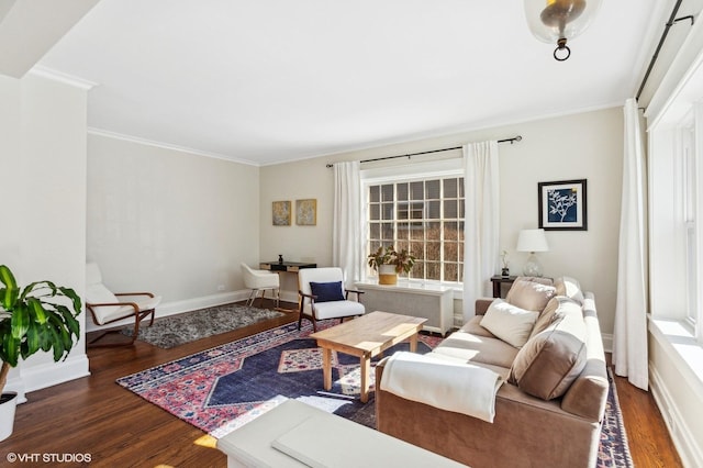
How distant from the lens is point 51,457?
2104mm

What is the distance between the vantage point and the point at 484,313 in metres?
3.58

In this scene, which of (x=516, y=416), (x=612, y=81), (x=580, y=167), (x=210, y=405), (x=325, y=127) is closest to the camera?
(x=516, y=416)

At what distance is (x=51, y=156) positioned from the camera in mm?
3025

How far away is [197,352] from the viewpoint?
3.82 metres

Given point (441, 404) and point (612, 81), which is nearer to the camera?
point (441, 404)

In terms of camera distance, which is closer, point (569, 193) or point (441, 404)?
point (441, 404)

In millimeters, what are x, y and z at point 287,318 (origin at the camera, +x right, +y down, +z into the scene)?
(-927, 1212, 5250)

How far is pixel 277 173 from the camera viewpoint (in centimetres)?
671

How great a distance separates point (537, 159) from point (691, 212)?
163 cm

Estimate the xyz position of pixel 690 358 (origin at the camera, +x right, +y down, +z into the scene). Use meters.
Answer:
(1.90, 0.70, 2.04)

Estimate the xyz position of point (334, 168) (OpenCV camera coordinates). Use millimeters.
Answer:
(-275, -1055, 5875)

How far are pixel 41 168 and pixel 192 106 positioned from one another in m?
1.46

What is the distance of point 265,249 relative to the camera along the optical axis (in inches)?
273

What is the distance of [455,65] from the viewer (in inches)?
114

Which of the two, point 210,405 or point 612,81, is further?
point 612,81

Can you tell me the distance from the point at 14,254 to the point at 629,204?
5.01m

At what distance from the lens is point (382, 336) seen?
3074 mm

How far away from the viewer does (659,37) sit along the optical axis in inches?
96.0

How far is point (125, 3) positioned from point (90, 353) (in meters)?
3.40

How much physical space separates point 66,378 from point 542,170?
5.11 metres

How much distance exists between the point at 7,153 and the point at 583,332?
4.03 meters

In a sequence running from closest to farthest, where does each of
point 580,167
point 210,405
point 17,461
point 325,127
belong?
point 17,461 → point 210,405 → point 580,167 → point 325,127
